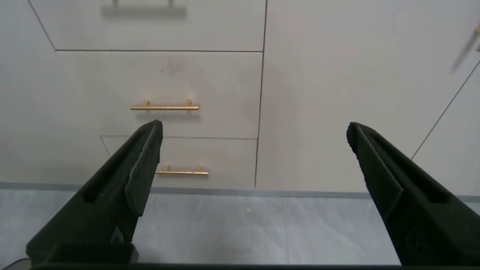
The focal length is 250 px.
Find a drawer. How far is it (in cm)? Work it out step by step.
Pixel: (132, 25)
Endpoints: (43, 25), (263, 25)
Apparent span = 263 − 43 = 220 px
Real span ≈ 40.5 cm
Depth = focal length × real span ÷ apparent span = 250 × 40.5 ÷ 220 = 46.0 cm
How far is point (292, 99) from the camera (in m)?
0.55
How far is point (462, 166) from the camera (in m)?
0.71
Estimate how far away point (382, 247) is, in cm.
70.6
